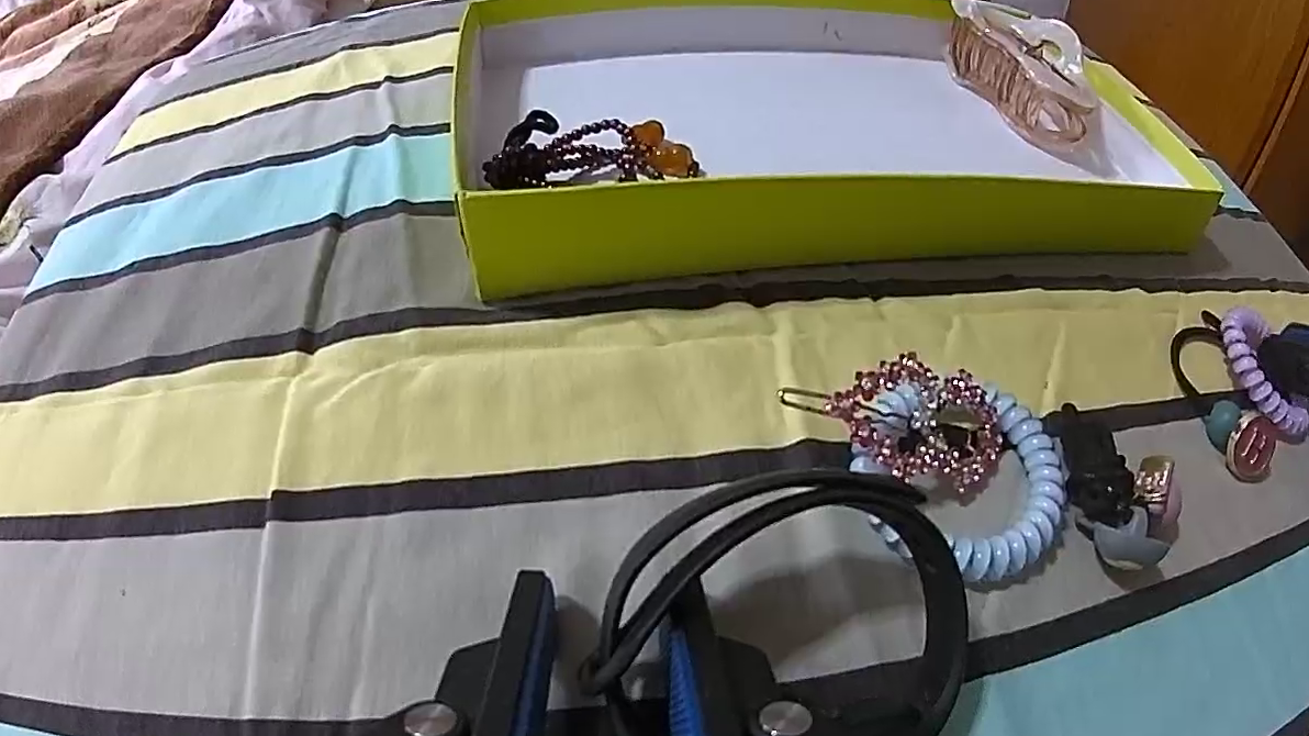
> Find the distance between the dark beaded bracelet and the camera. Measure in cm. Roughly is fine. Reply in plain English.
Depth: 20 cm.
